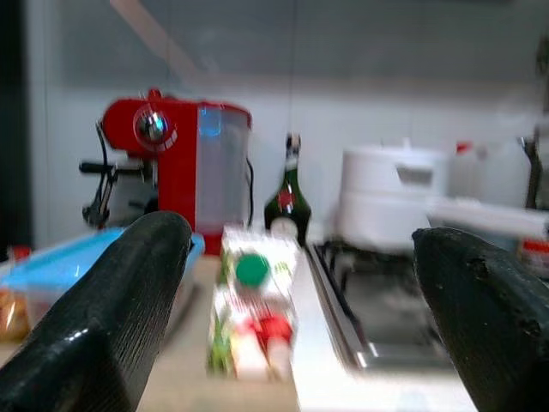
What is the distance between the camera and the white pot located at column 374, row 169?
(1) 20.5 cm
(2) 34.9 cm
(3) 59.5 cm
(3) 59.5 cm
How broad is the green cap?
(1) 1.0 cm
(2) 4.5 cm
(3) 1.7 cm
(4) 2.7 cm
(4) 2.7 cm
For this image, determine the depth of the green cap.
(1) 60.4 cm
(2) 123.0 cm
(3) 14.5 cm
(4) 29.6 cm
(4) 29.6 cm
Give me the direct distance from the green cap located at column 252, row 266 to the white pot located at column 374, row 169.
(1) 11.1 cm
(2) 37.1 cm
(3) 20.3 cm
(2) 37.1 cm
